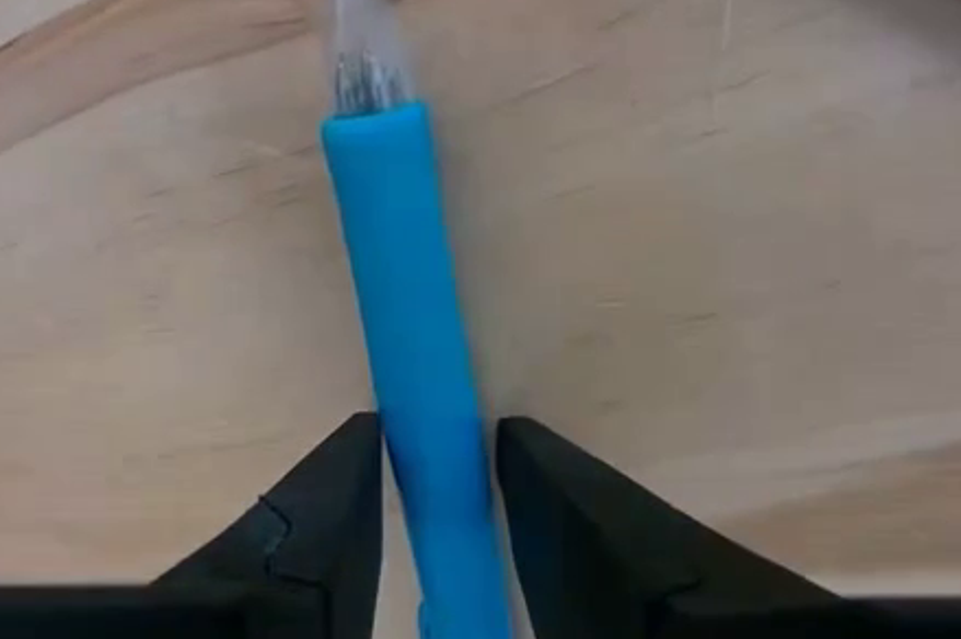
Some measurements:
What about the blue pen located at column 414, row 386, within 3.8 centimeters of the jaw tips? Reply YES or NO.

YES.

